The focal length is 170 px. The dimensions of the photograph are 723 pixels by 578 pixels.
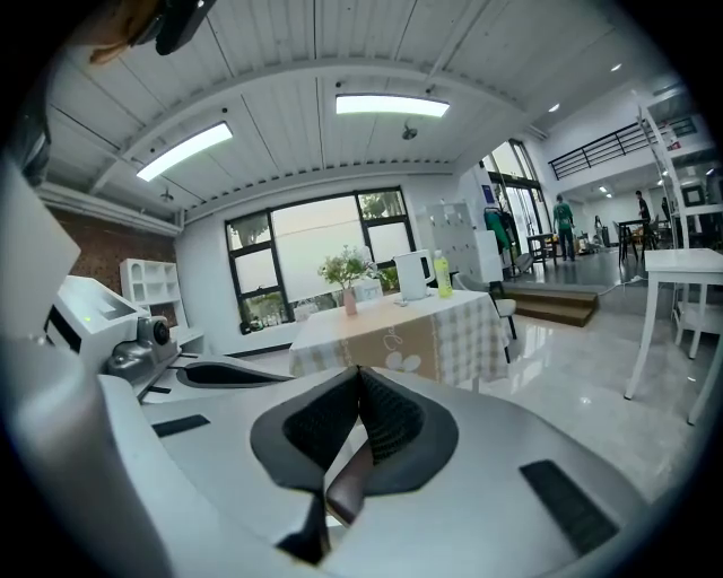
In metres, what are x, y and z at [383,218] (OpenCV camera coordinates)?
(0.419, -1.317, 3.196)

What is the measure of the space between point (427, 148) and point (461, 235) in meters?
1.678

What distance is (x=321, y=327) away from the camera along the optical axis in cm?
69.7

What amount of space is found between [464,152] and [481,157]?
17.07 inches

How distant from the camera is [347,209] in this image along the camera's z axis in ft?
10.205

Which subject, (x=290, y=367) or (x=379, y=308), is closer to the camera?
(x=290, y=367)

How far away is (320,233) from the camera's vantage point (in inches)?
120.43

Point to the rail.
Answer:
(348,485)

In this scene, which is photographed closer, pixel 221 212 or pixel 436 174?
pixel 221 212

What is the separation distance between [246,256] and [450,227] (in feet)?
12.185

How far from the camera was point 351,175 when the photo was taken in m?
2.708

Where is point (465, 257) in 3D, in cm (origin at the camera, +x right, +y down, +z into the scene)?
(177.5, -47.3, 263.7)

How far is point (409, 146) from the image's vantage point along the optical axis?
7.717ft

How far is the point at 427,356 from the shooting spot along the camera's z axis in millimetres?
573

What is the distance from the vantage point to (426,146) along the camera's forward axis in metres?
2.372

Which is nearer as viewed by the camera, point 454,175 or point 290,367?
point 290,367

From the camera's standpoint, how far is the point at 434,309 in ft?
2.001

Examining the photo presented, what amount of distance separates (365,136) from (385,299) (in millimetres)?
2452
